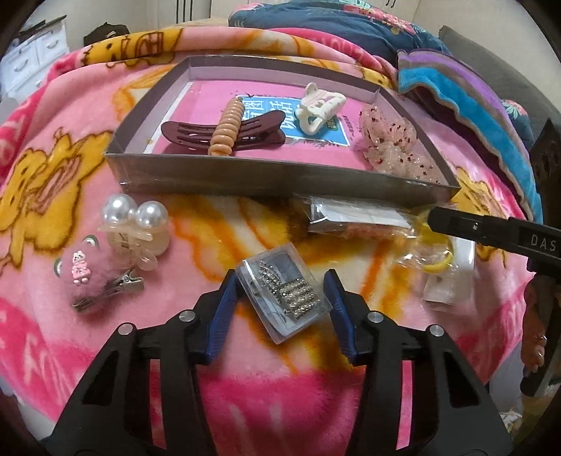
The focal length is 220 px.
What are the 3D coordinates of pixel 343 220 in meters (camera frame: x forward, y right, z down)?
(0.121, 0.036, -0.002)

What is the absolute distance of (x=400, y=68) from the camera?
0.268 m

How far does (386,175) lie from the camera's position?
13.4 centimetres

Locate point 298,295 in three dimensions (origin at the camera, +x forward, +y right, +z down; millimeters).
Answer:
(98, 8, 34)

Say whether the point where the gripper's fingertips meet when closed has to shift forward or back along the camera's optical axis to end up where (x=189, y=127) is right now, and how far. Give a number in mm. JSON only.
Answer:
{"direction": "forward", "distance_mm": 31}

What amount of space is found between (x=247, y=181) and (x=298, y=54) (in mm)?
398

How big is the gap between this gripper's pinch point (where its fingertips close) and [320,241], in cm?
3.7

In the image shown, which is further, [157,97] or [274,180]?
[157,97]

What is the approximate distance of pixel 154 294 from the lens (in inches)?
4.05

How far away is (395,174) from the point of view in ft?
0.539

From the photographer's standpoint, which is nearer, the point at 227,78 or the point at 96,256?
the point at 96,256

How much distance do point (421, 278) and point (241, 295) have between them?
135 millimetres

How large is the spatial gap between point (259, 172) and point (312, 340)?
0.102 meters

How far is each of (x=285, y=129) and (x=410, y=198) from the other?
13.3 cm

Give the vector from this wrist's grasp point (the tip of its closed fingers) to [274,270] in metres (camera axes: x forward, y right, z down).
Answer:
(-0.027, -0.002, -0.012)

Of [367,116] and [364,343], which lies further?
[367,116]

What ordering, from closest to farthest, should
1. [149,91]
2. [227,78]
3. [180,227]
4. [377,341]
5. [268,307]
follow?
1. [377,341]
2. [268,307]
3. [180,227]
4. [149,91]
5. [227,78]

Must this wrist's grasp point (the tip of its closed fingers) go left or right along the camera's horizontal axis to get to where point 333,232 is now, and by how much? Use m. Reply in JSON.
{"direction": "right", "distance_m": 0.031}

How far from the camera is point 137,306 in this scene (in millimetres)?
96

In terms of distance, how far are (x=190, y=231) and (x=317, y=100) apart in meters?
0.178

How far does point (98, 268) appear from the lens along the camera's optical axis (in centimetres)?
7.9

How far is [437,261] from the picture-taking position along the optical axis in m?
0.124

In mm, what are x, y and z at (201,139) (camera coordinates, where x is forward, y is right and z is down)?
(157, -64, -68)

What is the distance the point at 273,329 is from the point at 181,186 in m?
0.107

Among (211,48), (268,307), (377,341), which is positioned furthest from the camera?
(211,48)

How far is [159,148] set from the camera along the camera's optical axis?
0.528 ft

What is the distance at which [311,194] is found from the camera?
148 millimetres
